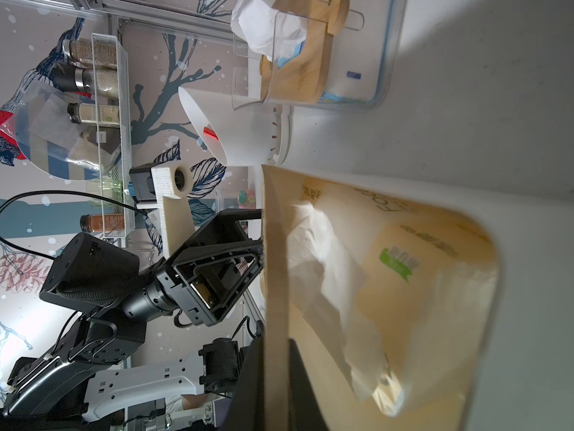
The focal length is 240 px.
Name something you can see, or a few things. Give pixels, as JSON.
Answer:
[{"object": "tissue paper", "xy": [322, 269]}, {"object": "thin lid", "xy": [274, 261]}]

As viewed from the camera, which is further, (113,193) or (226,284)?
(113,193)

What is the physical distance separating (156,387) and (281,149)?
46.2 centimetres

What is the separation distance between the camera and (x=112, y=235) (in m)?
0.578

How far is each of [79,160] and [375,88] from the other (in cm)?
65.4

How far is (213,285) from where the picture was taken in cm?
21.1

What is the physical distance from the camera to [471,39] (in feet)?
0.505

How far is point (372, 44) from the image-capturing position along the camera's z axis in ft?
0.645

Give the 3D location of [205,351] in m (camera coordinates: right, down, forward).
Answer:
(-0.173, 0.266, 0.499)

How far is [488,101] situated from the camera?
0.483 feet

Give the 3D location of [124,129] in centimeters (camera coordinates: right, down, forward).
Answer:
(-40.5, -20.0, 57.1)

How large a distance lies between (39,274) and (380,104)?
2.970ft

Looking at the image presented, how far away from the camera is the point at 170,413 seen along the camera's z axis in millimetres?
861

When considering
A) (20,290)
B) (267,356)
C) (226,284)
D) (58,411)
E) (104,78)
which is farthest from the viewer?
(20,290)

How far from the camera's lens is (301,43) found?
217mm

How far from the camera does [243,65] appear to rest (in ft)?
2.448

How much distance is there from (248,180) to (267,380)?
0.691 m

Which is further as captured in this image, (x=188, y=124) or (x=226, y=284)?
(x=188, y=124)
